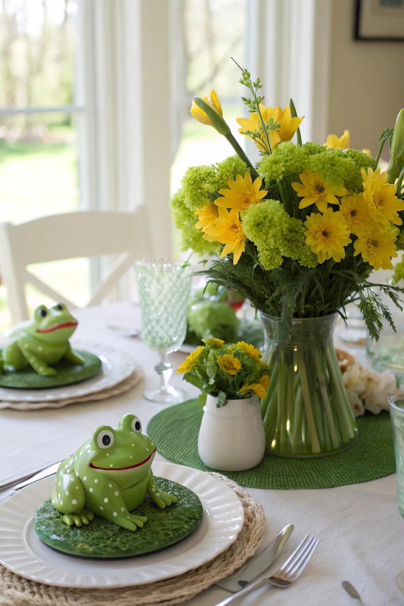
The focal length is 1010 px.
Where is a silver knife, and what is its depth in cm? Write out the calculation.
Pixel: (257, 563)
Edges: (227, 590), (294, 528)
Apparent size = √((294 - 227)² + (590 - 528)²) = 91 px
Real size ≈ 9.1 cm
Distance = focal length · real size / apparent size = 1010 · 9.1 / 91 = 101.0 cm
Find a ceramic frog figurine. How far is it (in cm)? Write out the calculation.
Pixel: (109, 477)
Edges: (63, 516), (152, 441)
Apparent size = √((152 - 63)² + (516 - 441)²) = 116 px
Real size ≈ 12.3 cm
Distance = focal length · real size / apparent size = 1010 · 12.3 / 116 = 107.1 cm
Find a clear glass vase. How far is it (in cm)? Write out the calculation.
Pixel: (306, 391)
Edges: (297, 318), (313, 456)
Apparent size = √((313 - 297)² + (456 - 318)²) = 139 px
Real size ≈ 17.5 cm
Distance = focal length · real size / apparent size = 1010 · 17.5 / 139 = 127.2 cm
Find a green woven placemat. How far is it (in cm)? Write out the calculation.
Pixel: (278, 469)
Edges: (149, 434), (394, 465)
Apparent size = √((394 - 149)² + (465 - 434)²) = 247 px
Real size ≈ 30.9 cm
Distance = focal length · real size / apparent size = 1010 · 30.9 / 247 = 126.4 cm
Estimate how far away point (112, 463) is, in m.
1.06
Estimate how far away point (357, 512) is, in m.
1.13
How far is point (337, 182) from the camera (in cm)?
111.4
